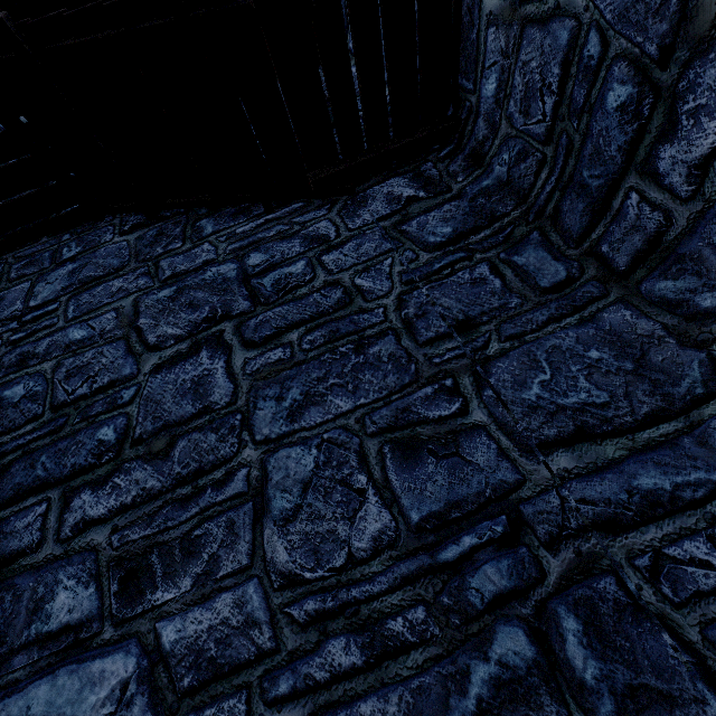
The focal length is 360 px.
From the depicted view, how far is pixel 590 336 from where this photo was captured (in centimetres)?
238

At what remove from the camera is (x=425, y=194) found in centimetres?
348

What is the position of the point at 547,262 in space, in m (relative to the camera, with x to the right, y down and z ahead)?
(1.44, -0.73, 2.72)

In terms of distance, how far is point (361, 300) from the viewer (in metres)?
2.92

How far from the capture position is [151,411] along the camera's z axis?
2.73 metres

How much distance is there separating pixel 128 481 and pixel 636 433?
3.21 m

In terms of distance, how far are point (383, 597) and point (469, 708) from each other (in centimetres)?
54

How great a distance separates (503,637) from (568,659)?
0.89 feet

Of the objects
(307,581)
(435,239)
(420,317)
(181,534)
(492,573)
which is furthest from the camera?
(435,239)

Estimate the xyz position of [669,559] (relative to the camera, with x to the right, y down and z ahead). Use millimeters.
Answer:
(1485, 962, 1706)

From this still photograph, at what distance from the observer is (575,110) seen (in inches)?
92.0

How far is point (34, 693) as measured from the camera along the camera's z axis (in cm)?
191

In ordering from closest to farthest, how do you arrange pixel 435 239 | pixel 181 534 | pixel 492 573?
pixel 492 573
pixel 181 534
pixel 435 239

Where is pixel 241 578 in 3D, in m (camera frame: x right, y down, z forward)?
(-0.66, 1.24, 2.01)

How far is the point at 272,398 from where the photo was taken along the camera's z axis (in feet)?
8.49

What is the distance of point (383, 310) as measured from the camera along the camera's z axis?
2822 millimetres

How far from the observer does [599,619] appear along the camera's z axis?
164 cm

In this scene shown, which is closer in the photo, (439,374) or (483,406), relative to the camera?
(483,406)

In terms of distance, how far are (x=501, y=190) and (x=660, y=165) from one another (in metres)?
1.30

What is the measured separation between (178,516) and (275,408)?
35.0 inches

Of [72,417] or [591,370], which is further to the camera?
[72,417]

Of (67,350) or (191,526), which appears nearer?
(191,526)

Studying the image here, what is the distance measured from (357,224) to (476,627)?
314cm
